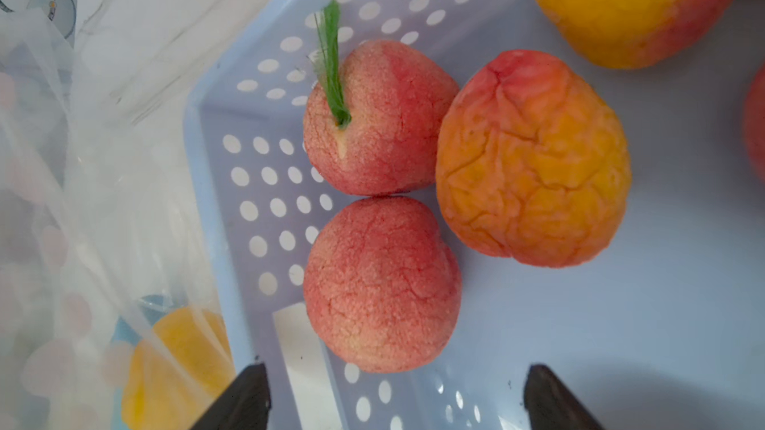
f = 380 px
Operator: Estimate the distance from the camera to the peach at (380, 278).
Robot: 13.3 cm
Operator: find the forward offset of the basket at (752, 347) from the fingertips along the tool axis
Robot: 2.4 cm
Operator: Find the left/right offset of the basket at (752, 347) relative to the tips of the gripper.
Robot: 11.4 cm right
